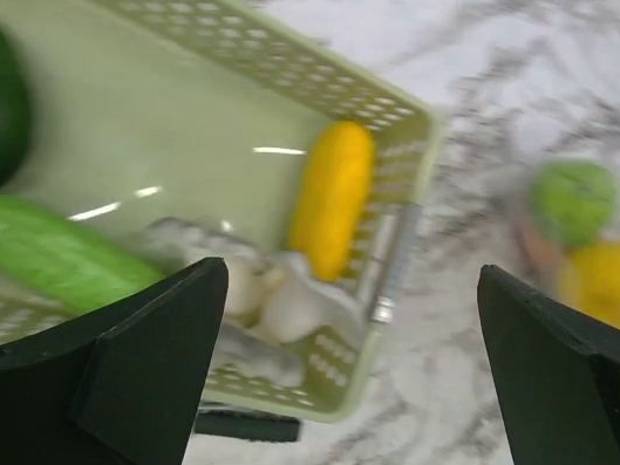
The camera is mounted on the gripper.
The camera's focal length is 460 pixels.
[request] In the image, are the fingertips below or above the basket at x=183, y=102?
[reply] Below.
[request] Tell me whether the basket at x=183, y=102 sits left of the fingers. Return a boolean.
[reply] True
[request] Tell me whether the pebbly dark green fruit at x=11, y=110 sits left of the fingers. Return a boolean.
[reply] True
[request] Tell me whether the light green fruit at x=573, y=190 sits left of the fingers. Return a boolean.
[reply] False
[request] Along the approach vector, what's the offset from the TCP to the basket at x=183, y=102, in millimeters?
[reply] Roughly 182 mm.
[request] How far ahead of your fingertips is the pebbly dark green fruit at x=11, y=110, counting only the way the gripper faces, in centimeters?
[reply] Roughly 11.6 cm.
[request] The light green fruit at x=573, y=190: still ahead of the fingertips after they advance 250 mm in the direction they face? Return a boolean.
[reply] False
